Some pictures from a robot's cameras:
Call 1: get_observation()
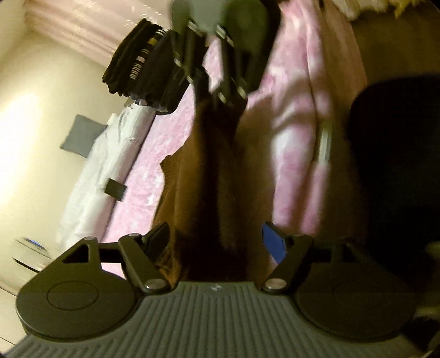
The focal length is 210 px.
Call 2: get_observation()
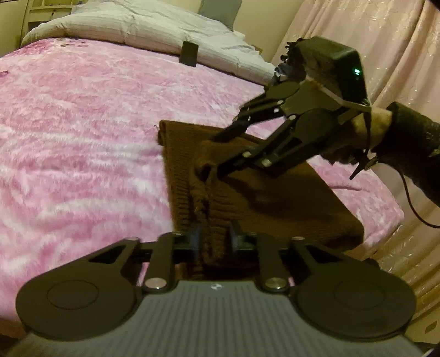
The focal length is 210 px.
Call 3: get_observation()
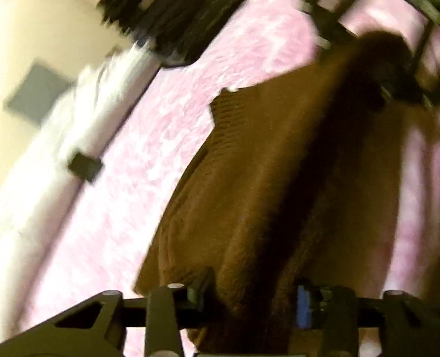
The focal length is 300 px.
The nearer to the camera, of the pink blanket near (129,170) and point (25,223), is the pink blanket near (129,170).
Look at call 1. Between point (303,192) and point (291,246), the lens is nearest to point (291,246).
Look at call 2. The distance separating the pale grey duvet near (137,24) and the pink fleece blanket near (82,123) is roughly 71 cm.
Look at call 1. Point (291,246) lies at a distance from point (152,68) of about 82 cm.
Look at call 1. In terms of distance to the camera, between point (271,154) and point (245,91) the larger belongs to point (271,154).
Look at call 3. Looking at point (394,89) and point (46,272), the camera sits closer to point (394,89).
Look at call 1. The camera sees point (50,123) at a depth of 157 cm.
